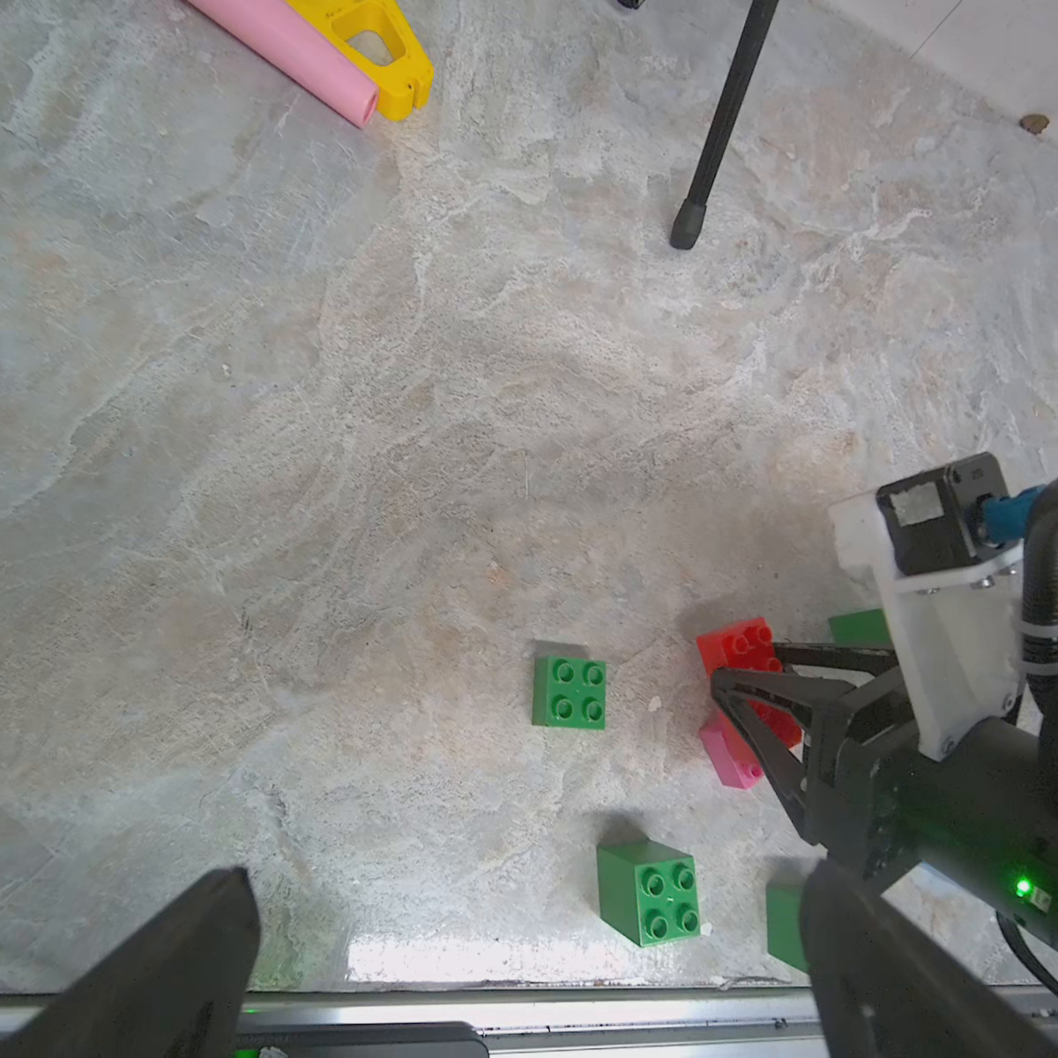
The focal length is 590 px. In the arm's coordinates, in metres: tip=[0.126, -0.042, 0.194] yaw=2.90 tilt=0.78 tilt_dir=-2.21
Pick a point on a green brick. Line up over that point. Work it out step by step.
Green brick: at (644, 875)
Where the gripper would land: (382, 775)
Error right in the image ≈ 0.116 m
Error up in the image ≈ -0.043 m
Image right, in the arm's axes = (cos(yaw), sin(yaw)) = (cos(2.90), sin(2.90)) = (-0.971, 0.239)
Image up, in the arm's axes = (-sin(yaw), cos(yaw)) = (-0.239, -0.971)
Move = error right × image right + error up × image up = 0.116 × (-0.971, 0.239) + (-0.043) × (-0.239, -0.971) = (-0.102, 0.069) m
Target = tip + move = (0.126, -0.042) + (-0.102, 0.069) = (0.024, 0.027) m
Distance to move = √((-0.102)² + 0.069²) = 0.123 m
Lined up to begin with (within 0.02 m)? 0.123 ≥ 0.02, so no
